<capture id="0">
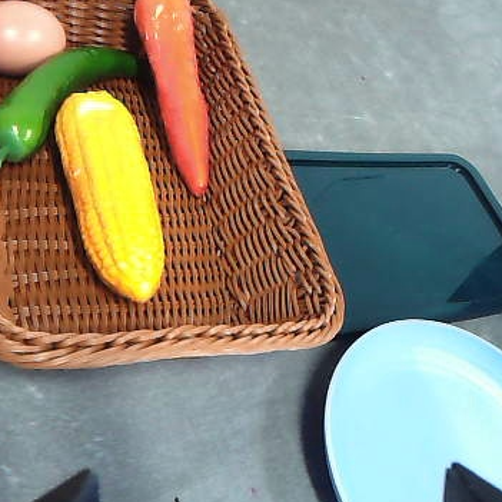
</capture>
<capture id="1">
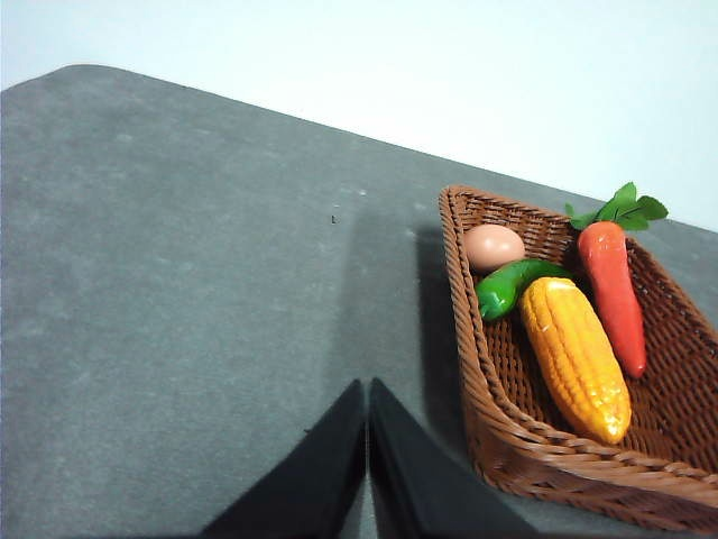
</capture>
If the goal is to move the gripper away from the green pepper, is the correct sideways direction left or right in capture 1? left
